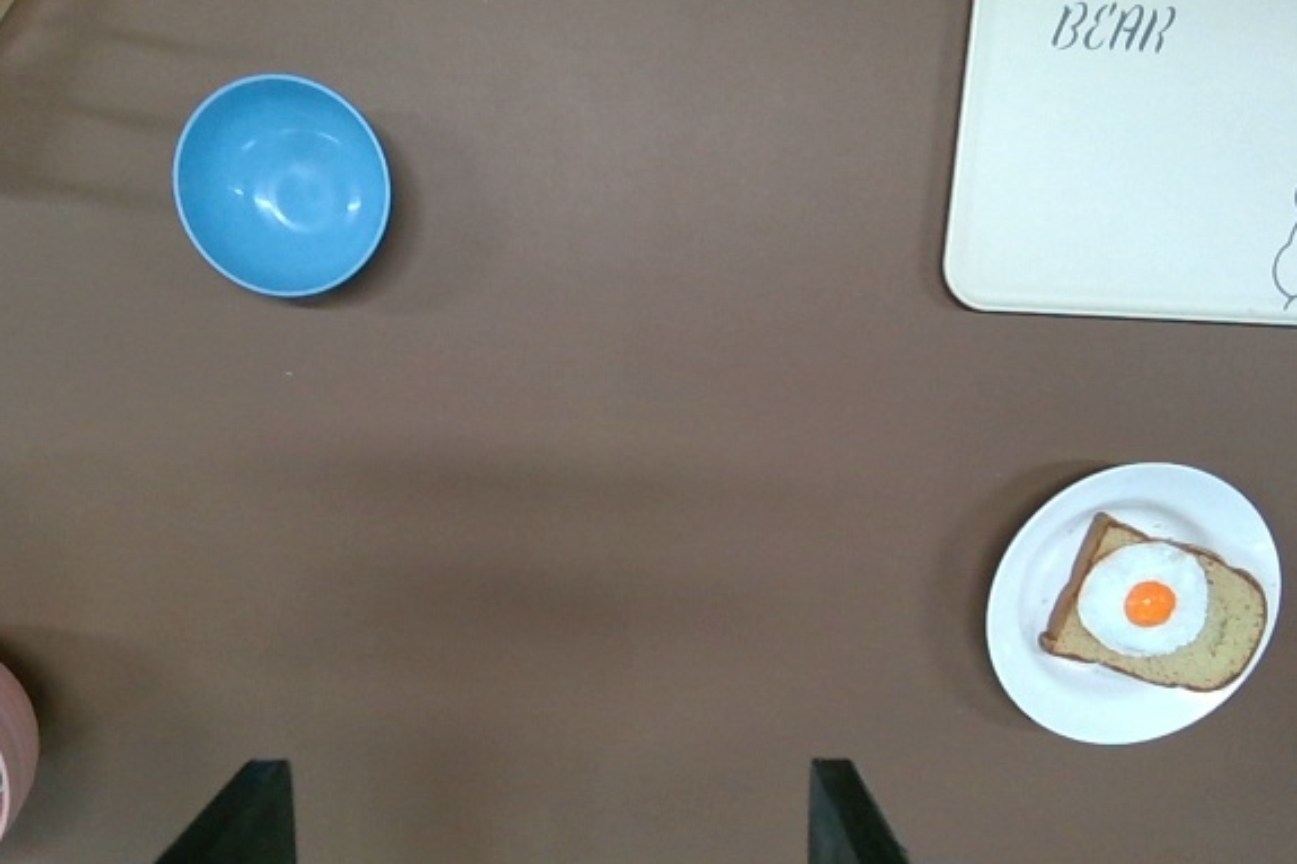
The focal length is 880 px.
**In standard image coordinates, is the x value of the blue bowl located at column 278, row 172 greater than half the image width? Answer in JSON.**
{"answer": "no"}

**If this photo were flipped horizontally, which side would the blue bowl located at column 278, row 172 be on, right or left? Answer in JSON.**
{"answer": "right"}

